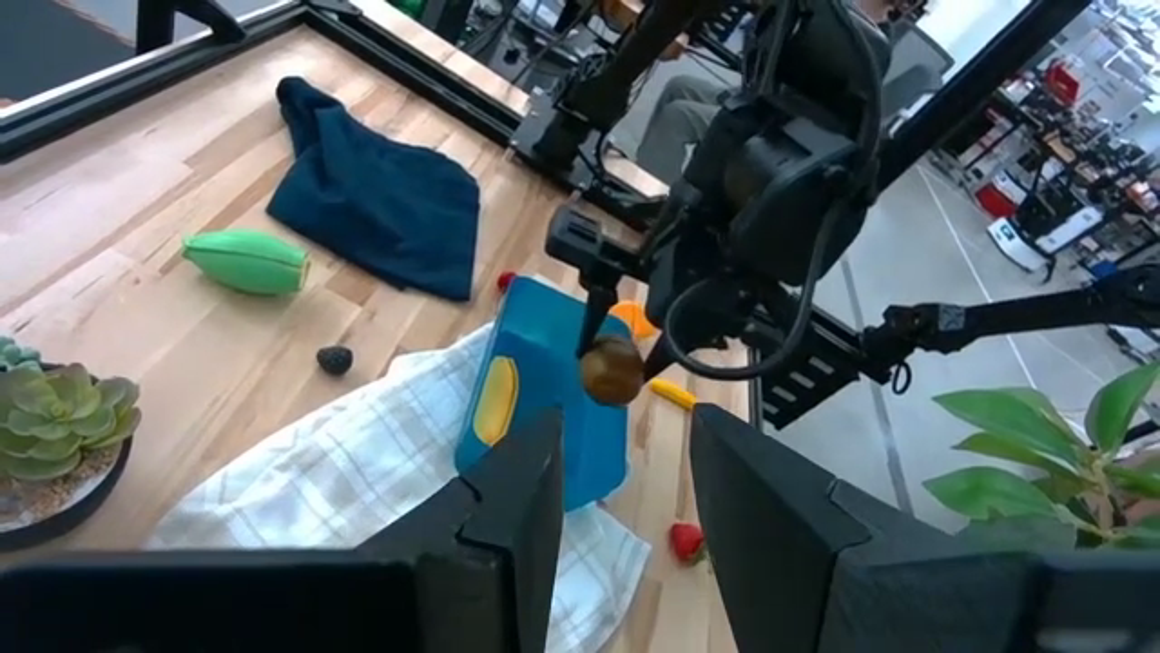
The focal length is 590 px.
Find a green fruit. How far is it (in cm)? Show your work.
Pixel: (251, 262)
Edge pixels: (237, 290), (252, 231)
Apparent span = √((252 - 237)² + (290 - 231)²) = 61 px
Physical span ≈ 4.9 cm
Depth = focal length × physical span / apparent span = 590 × 4.9 / 61 = 47.4 cm
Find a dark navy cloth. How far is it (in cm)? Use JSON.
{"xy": [376, 196], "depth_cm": 60.4}
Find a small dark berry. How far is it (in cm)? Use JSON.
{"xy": [336, 356], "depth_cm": 47.5}
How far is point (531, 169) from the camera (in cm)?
83.8
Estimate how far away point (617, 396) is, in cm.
43.6
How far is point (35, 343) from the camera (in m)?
0.382
